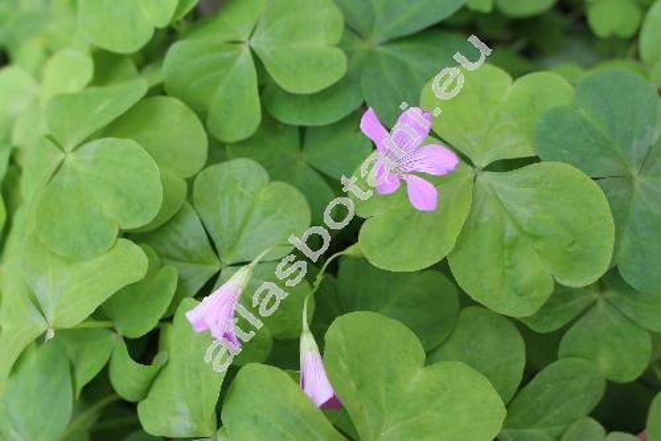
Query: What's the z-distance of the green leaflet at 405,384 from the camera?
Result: Estimated at 203 mm.
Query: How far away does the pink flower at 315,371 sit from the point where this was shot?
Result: It's about 199 mm away.
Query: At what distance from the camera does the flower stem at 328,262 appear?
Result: 219 mm or so.
